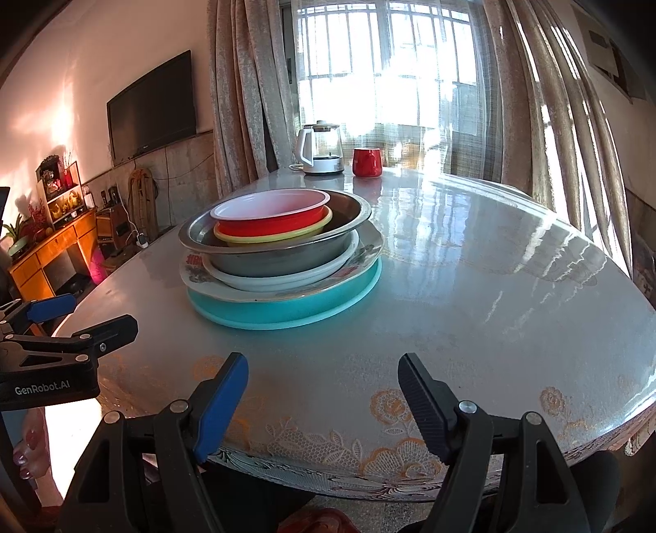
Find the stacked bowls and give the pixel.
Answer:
[279,238]

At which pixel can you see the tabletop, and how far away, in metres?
(472,287), 0.218 metres

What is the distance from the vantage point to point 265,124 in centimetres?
96.5

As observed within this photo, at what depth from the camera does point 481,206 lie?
0.453 meters

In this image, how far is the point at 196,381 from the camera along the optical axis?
0.487 ft

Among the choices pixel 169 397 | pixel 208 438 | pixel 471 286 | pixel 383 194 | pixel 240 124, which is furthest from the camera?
pixel 240 124

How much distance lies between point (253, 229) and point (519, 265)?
0.312 metres

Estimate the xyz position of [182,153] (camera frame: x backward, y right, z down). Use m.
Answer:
(-1.253, -0.882, -0.838)

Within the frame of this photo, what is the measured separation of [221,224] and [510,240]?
1.307 feet

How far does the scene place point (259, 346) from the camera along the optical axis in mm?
175

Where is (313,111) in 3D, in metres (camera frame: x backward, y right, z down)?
(-1.020, -0.043, -0.857)

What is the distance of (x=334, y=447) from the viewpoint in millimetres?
113

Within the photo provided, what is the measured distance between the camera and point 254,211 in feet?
0.831

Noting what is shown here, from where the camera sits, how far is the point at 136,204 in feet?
4.655

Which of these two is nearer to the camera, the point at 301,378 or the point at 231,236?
the point at 301,378

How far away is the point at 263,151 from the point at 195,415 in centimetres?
118.2

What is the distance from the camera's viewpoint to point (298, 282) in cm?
17.3

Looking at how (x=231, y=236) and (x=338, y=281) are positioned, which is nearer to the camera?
(x=338, y=281)

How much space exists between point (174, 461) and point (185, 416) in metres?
0.020
